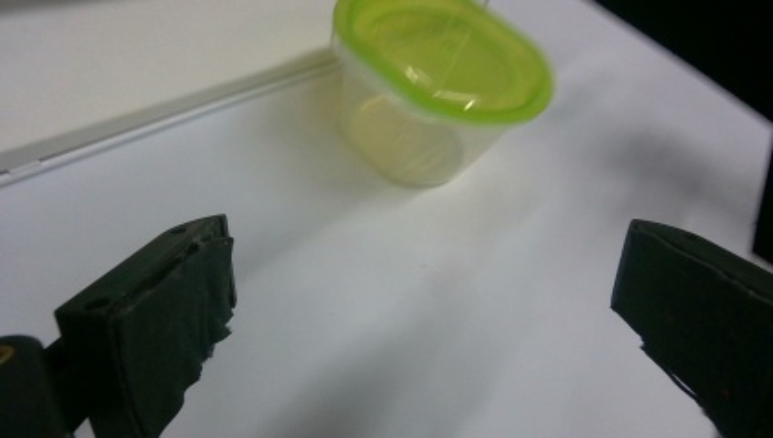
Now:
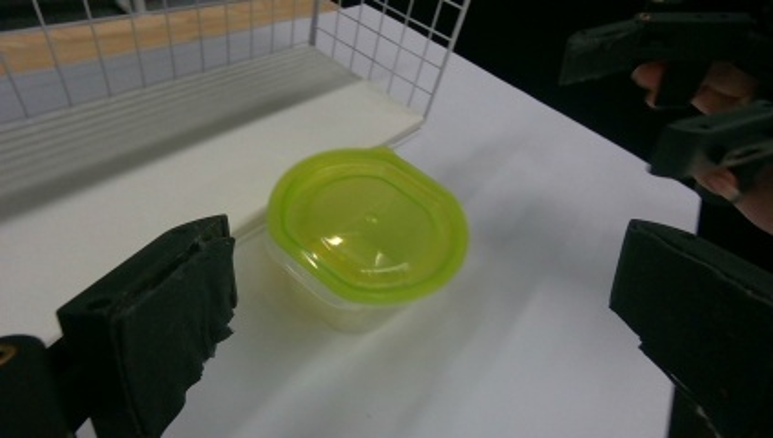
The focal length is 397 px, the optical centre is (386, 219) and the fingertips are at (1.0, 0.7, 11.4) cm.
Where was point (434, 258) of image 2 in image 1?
[512, 95]
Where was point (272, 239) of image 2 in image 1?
[341, 40]
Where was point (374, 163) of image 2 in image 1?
[448, 0]
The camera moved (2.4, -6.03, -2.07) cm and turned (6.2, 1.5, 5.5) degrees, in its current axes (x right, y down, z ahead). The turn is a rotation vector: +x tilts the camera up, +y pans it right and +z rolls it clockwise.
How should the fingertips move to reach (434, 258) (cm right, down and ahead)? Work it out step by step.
Match in image 1: (512, 95)
Lens distortion: small
With the camera's turn undone = (512, 95) rotated by (-6.2, -1.5, -5.5) degrees = (487, 131)
Shift in y = 131 - 258 = -127 px
Pixels from centre = 131 - 219 = -88 px
Depth = (focal length * move down - pixels from centre * move ahead) / shift = (397 * (-6.03) - (-88) * (-2.07)) / (-127) = (-2393.91 - 182.16) / (-127) = -2576.07 / (-127) = 20.3 cm
Right of the camera = (x - centre x) * depth / focal length = (434 - 386) * 20.3 / 397 = 2.5 cm
Down from the camera = (y - centre y) * depth / focal length = (258 - 219) * 20.3 / 397 = 2.0 cm
From the fingertips = (right, down, depth) - fingertips = (2.5, 2.0, 20.3) - (1.0, 0.7, 11.4) = (1.5, 1.3, 8.9) cm
Is that point where the fingertips would close? no
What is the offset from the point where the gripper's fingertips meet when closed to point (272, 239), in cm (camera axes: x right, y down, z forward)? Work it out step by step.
Match in image 1: (341, 40)
Lens distortion: small
With the camera's turn undone = (341, 40) rotated by (-6.2, -1.5, -5.5) degrees = (318, 94)
Shift in y = 94 - 239 = -145 px
Pixels from centre = 94 - 219 = -125 px
Depth = (focal length * move down - pixels from centre * move ahead) / shift = (397 * (-6.03) - (-125) * (-2.07)) / (-145) = (-2393.91 - 258.75) / (-145) = -2652.66 / (-145) = 18.3 cm
Right of the camera = (x - centre x) * depth / focal length = (272 - 386) * 18.3 / 397 = -5.3 cm
Down from the camera = (y - centre y) * depth / focal length = (239 - 219) * 18.3 / 397 = 0.9 cm
From the fingertips = (right, down, depth) - fingertips = (-5.3, 0.9, 18.3) - (1.0, 0.7, 11.4) = (-6.3, 0.2, 6.9) cm
Is that point where the fingertips would close? no
